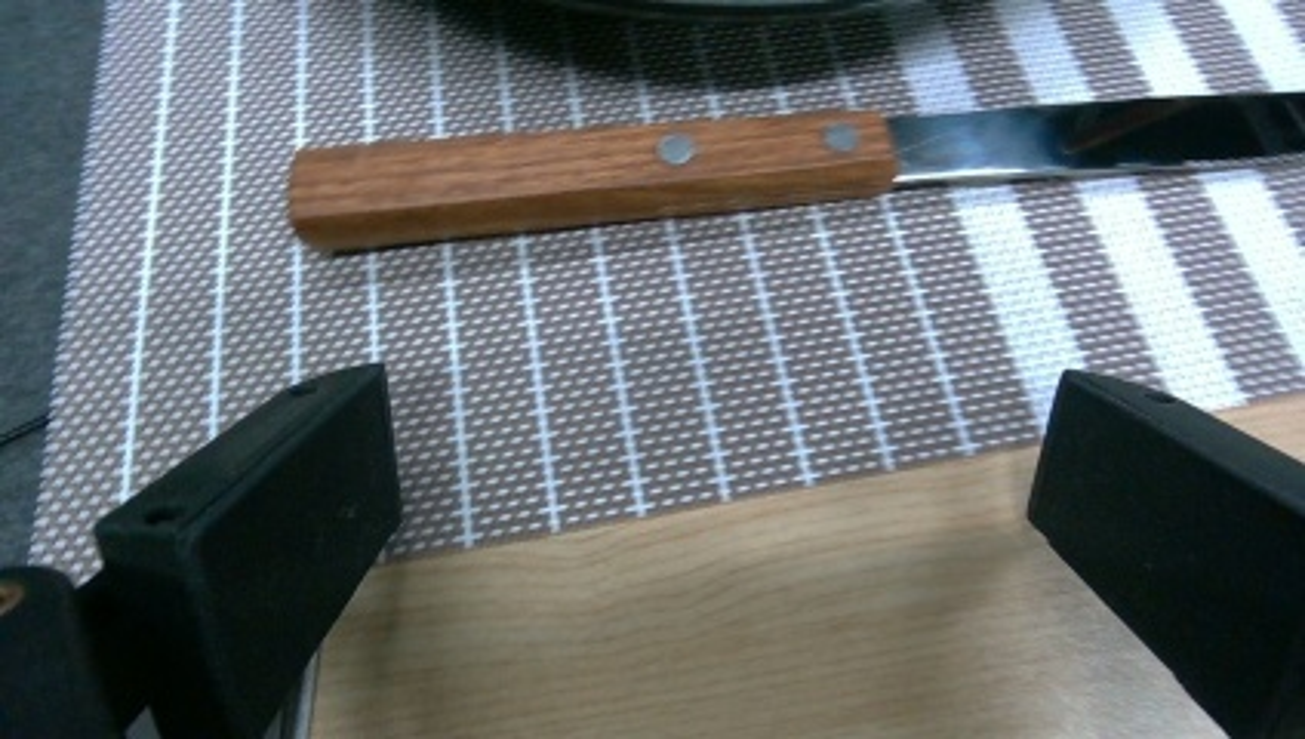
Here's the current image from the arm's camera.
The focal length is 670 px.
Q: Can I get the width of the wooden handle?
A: approximately 1.4 centimeters
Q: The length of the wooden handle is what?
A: approximately 9.4 centimeters
